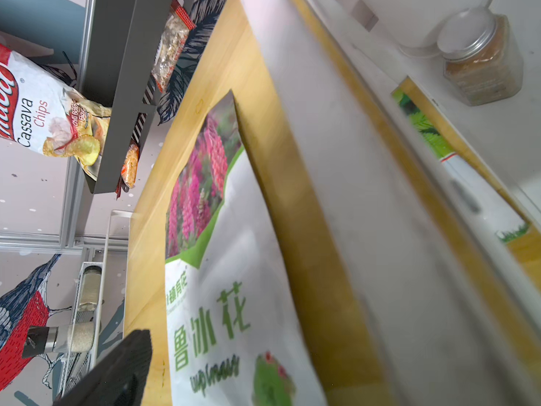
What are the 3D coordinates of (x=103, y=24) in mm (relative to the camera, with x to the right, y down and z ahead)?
(-242, -241, 332)

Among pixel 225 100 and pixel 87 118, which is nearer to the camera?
pixel 225 100

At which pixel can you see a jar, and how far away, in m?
[482, 60], 0.260 m

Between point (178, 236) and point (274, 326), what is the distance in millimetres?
83

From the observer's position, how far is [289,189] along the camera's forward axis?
8.3cm

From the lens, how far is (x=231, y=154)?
10.3 centimetres

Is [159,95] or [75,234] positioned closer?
[159,95]

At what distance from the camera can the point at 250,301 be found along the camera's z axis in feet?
0.27

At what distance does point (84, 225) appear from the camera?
703 millimetres

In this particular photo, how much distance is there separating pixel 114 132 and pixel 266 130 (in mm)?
339

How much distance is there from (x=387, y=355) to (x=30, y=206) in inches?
32.94

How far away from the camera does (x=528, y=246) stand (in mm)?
170

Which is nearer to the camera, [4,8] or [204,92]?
[204,92]

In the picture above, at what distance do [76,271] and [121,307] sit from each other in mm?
169

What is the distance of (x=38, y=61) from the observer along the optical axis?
1.284ft

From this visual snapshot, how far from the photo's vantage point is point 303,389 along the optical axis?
0.06m

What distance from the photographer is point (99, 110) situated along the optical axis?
35.1 cm

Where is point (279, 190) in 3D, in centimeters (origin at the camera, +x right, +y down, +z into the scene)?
(0.3, -0.4, 8.6)
